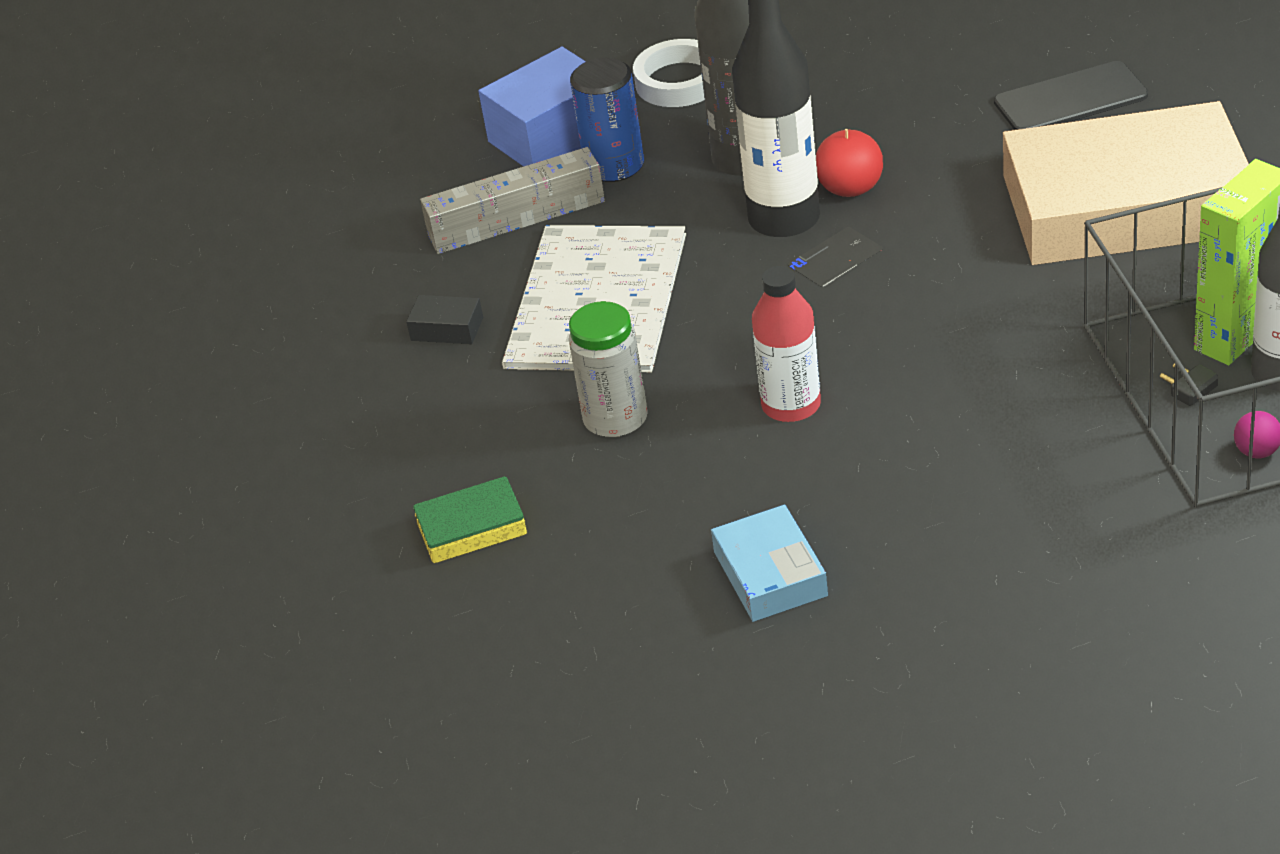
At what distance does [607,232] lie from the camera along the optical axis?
2.538m

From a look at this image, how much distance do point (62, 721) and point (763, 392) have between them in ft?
2.331

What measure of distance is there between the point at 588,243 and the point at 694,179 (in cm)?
15.6

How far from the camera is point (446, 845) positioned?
197.1cm

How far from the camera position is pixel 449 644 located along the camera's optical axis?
213.7cm

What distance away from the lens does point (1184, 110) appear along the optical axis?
8.187ft

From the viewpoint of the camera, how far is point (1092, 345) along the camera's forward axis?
2331 millimetres

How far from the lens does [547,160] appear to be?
8.452 ft

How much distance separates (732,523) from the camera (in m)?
2.164

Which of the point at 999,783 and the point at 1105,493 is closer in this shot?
the point at 999,783

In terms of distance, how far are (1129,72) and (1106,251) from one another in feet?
1.589

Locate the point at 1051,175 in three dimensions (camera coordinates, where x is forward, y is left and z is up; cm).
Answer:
(244.0, -41.6, 25.4)

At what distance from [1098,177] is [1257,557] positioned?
0.496 meters

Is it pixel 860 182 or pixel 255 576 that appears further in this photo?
pixel 860 182

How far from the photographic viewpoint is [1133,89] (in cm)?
261.9

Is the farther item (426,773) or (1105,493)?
(1105,493)

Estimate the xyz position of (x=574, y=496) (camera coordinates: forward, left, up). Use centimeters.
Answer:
(225.9, 6.1, -6.5)
